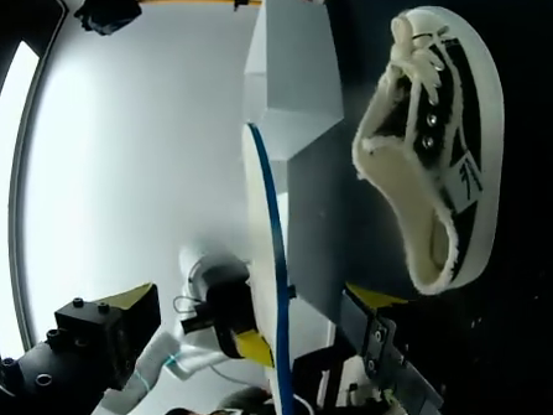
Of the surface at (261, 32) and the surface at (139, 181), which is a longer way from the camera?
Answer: surface at (139, 181)
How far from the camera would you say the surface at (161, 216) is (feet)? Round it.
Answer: 5
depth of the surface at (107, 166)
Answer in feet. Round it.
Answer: 5
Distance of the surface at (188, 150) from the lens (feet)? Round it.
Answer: 5
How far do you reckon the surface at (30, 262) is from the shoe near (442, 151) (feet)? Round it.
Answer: 7
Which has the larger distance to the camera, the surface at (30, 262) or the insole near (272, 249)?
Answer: surface at (30, 262)
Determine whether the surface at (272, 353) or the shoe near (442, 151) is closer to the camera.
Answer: shoe near (442, 151)
